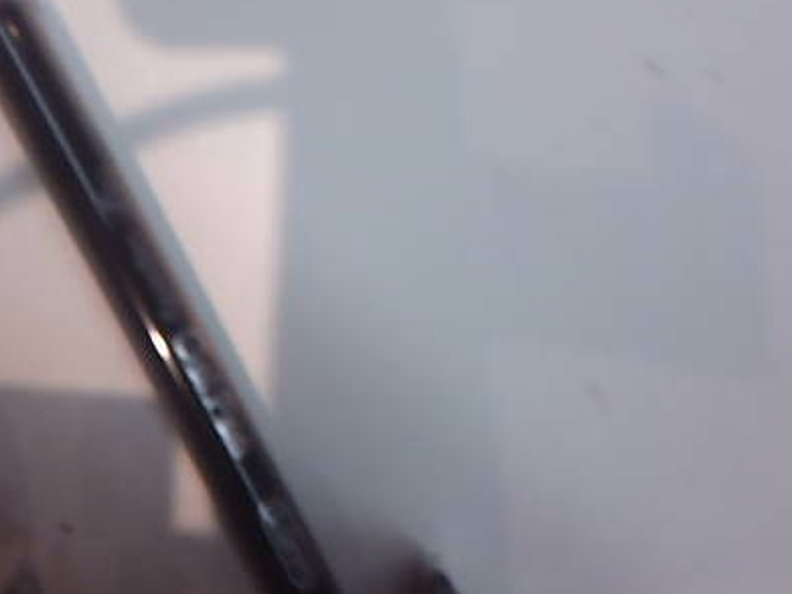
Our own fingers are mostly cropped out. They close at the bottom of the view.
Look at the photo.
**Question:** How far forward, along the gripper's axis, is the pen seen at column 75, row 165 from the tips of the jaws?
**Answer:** 1.1 inches or so.

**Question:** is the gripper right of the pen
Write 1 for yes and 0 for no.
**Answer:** 1

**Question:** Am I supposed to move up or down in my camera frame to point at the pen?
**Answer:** Up, as the camera sees it.

